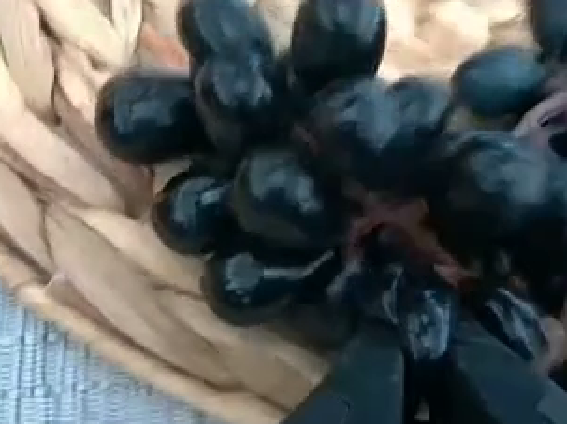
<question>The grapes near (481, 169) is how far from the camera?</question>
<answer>99 mm</answer>
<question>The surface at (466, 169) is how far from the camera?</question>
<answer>100 mm</answer>
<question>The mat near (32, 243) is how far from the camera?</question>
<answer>134 mm</answer>
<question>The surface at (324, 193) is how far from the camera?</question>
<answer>104 mm</answer>
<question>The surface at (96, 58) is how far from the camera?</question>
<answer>162 mm</answer>
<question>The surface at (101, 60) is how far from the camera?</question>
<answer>162 mm</answer>
